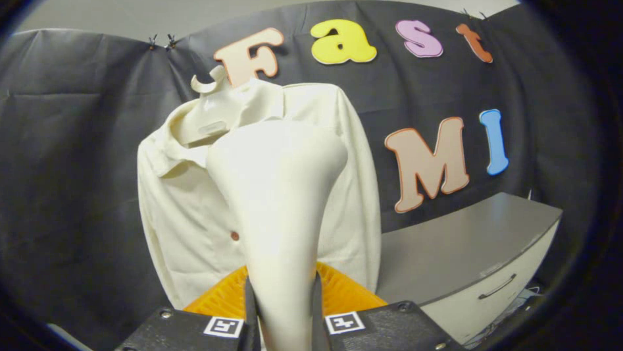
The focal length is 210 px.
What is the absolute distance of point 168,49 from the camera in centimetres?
63.3

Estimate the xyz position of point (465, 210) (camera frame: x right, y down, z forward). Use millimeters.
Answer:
(486, 128, 521)

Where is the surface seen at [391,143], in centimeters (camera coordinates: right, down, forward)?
(27.4, -12.0, 68.3)

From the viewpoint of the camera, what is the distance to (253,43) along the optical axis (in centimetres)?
64.9

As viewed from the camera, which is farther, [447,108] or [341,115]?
[447,108]

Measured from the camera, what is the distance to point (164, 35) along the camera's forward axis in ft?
1.989

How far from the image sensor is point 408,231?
520 millimetres

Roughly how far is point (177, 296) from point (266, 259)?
1.343 feet

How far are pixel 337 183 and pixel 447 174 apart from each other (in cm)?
62.4

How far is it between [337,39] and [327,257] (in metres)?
0.823

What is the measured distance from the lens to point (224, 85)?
0.289 m

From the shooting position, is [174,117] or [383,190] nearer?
[174,117]

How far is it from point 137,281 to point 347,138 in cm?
78.6

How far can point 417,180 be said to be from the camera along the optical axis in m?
0.701

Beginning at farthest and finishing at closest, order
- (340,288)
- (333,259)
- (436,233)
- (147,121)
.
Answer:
(147,121)
(436,233)
(333,259)
(340,288)

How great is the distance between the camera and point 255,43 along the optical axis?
64.9cm

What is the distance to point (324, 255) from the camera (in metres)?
0.283

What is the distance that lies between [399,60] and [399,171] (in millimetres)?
482

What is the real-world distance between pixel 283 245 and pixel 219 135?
24.5 centimetres

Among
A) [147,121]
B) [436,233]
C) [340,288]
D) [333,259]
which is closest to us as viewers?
[340,288]

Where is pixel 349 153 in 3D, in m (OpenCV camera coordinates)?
(0.053, -0.034, 0.288)

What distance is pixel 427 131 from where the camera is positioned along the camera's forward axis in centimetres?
66.6
